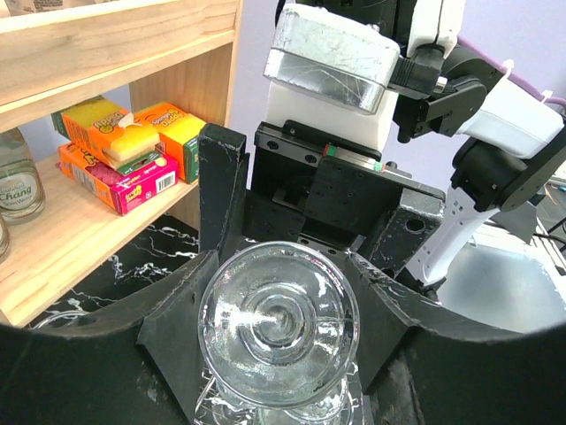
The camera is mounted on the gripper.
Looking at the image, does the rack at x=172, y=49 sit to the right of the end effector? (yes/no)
No
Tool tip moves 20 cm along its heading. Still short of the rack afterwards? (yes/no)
Yes
